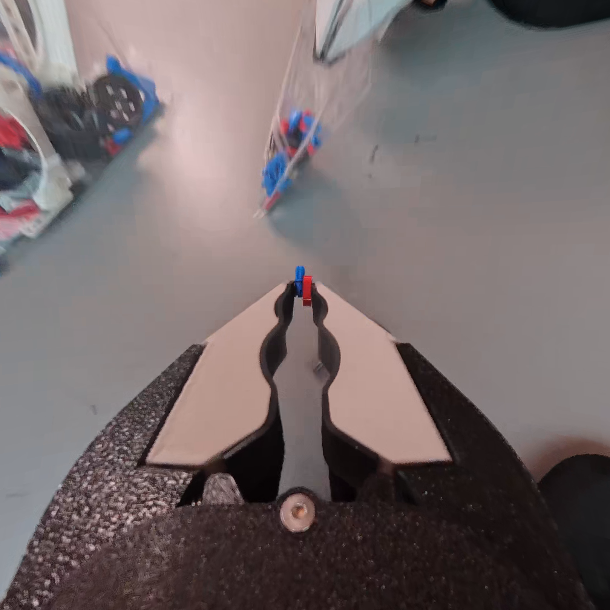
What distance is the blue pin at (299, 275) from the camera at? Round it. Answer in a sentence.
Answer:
The blue pin at (299, 275) sits 0.15m from the camera.
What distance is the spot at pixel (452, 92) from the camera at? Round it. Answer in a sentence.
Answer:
The distance between the lens and the spot at pixel (452, 92) is 0.24m.
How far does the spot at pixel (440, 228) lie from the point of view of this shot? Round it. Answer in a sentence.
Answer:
The spot at pixel (440, 228) appears at a camera distance of 0.21m.
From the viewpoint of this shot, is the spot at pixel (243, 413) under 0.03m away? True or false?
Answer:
False.
